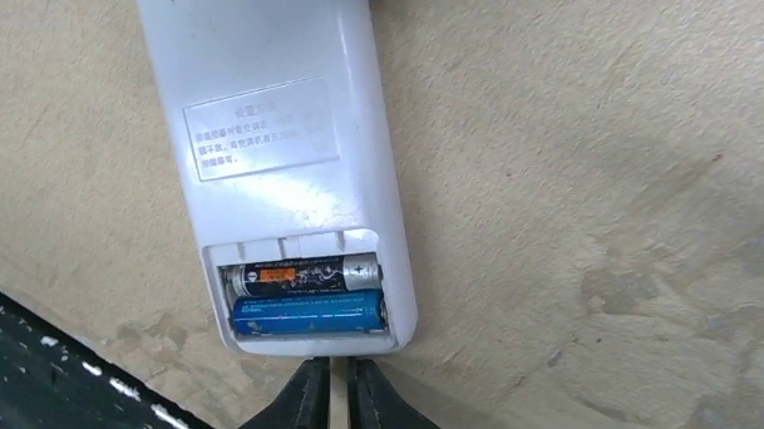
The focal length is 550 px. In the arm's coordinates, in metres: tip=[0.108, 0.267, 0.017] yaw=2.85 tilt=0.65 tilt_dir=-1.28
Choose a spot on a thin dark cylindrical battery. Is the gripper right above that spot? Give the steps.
Thin dark cylindrical battery: pixel (338, 272)
Where the gripper would land: (349, 352)
Offset right in the image ~ 0.002 m
Offset up in the image ~ 0.028 m
Image right, in the arm's axes = (cos(yaw), sin(yaw)) = (cos(2.85), sin(2.85)) = (-0.958, 0.287)
Image up, in the arm's axes = (-sin(yaw), cos(yaw)) = (-0.287, -0.958)
Move = offset right * image right + offset up * image up = 0.002 * (-0.958, 0.287) + 0.028 * (-0.287, -0.958) = (-0.010, -0.026) m
New position = tip + move = (0.108, 0.267) + (-0.010, -0.026) = (0.098, 0.241) m
Length of the move = sqrt((-0.010)**2 + (-0.026)**2) = 0.028 m
Lined up (within 0.02 m)? 0.028 >= 0.02, so no
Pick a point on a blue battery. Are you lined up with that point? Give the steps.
Blue battery: pixel (334, 312)
Where the gripper would land: (349, 352)
Offset right in the image ~ 0.002 m
Offset up in the image ~ 0.017 m
Image right, in the arm's axes = (cos(yaw), sin(yaw)) = (cos(2.85), sin(2.85)) = (-0.958, 0.287)
Image up, in the arm's axes = (-sin(yaw), cos(yaw)) = (-0.287, -0.958)
Move = offset right * image right + offset up * image up = 0.002 * (-0.958, 0.287) + 0.017 * (-0.287, -0.958) = (-0.007, -0.016) m
New position = tip + move = (0.108, 0.267) + (-0.007, -0.016) = (0.101, 0.251) m
Length of the move = sqrt((-0.007)**2 + (-0.016)**2) = 0.017 m
Lined up (within 0.02 m)? 0.017 < 0.02, so yes
